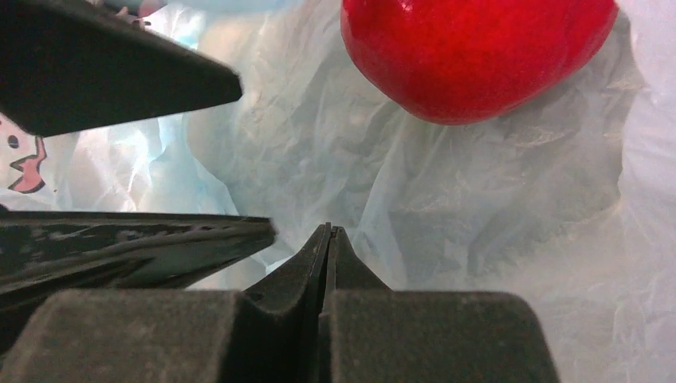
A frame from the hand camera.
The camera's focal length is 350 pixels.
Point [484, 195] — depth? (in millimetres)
Estimated at 132 mm.
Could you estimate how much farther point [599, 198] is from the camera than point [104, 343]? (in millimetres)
That's about 82 mm.
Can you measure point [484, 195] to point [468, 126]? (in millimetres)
That's roughly 28 mm.
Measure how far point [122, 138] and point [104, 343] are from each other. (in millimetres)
Just about 324 mm.
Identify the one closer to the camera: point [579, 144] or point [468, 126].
That's point [579, 144].
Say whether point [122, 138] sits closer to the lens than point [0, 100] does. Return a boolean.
false
